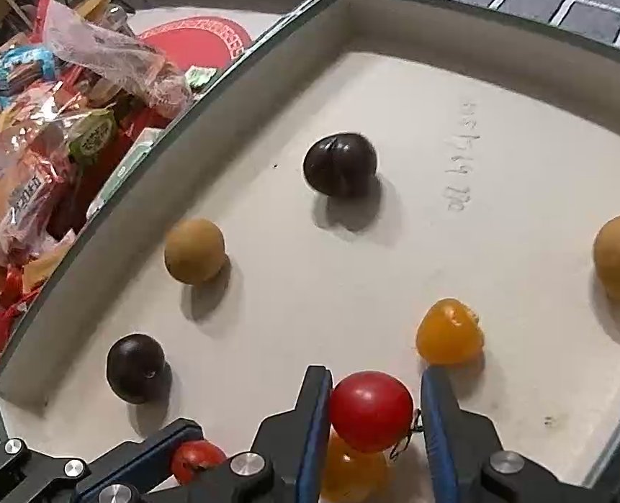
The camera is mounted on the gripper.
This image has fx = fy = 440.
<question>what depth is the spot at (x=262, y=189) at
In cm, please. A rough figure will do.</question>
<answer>It's 20 cm away.</answer>
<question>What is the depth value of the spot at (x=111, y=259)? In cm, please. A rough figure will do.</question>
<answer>Looks like 20 cm.</answer>
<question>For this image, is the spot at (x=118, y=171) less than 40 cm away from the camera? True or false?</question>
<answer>False.</answer>
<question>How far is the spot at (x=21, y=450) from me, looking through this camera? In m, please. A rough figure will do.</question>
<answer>0.12 m, roughly.</answer>
